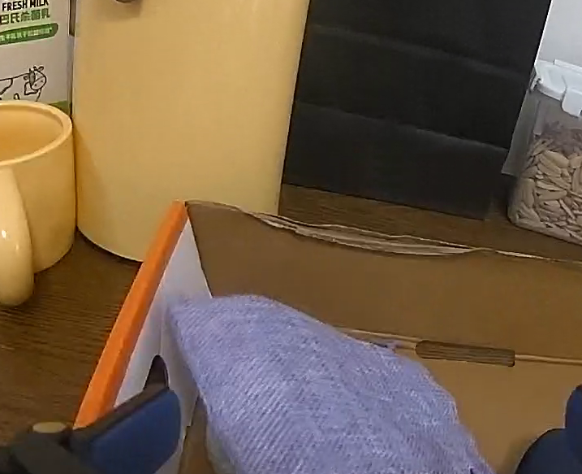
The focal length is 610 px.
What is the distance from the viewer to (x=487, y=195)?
47.0 cm

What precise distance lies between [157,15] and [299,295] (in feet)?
0.533

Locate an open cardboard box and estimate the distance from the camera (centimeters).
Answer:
(459, 298), 31.2 centimeters

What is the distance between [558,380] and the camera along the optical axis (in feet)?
1.045

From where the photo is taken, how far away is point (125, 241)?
359 millimetres

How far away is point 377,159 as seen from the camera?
1.545ft

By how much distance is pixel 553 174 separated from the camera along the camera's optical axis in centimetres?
44.4

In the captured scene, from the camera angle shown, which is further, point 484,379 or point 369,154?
point 369,154

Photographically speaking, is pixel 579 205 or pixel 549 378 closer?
pixel 549 378

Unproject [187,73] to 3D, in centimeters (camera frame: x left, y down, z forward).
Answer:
(5.6, -8.5, 31.0)

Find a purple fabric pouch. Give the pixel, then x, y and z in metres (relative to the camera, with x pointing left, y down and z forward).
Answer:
(321, 404), at (-0.010, 0.059, 0.209)

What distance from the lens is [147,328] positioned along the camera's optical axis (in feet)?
0.747

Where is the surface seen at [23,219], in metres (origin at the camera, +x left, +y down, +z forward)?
(0.134, -0.009, 0.283)

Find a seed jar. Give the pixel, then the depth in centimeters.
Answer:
[581, 161], 43.1 centimeters

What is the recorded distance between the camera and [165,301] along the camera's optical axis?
0.251 m

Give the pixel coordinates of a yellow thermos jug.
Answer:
(200, 23)

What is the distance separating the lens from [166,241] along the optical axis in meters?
0.261

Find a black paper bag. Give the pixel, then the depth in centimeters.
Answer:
(426, 5), 41.2 centimeters

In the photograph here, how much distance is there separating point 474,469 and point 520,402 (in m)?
0.082

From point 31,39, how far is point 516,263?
36.0 cm

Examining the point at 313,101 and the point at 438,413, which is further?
the point at 313,101

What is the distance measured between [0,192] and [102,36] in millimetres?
98
